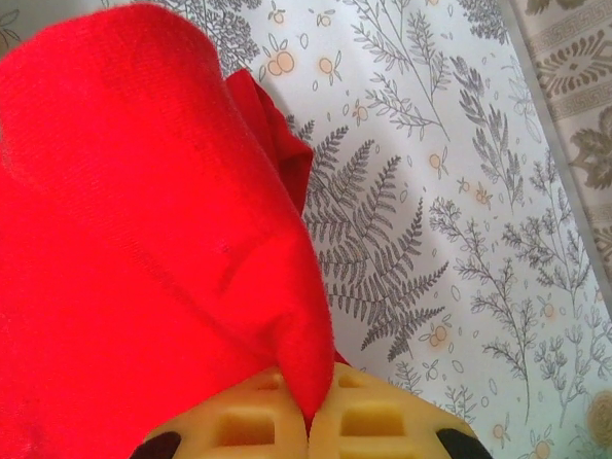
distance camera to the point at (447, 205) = 0.253 m
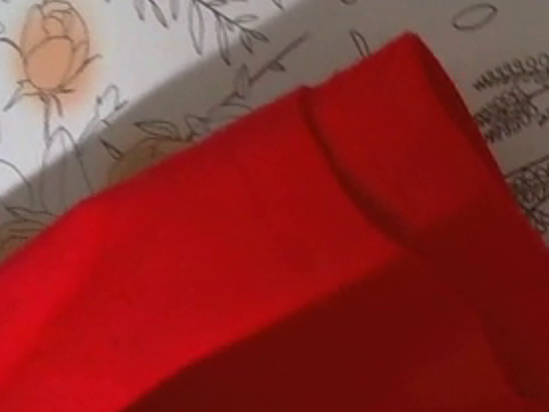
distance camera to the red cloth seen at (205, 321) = 0.159 m
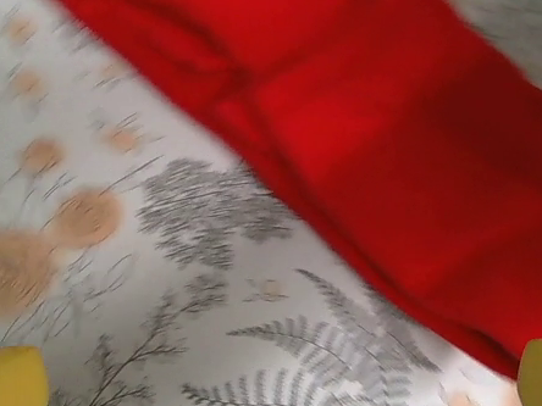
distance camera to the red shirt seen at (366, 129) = 0.247 m
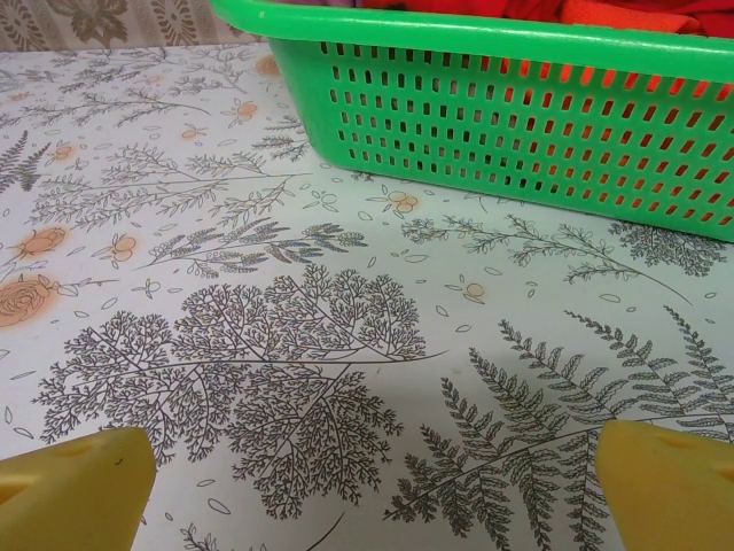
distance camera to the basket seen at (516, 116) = 0.185 m
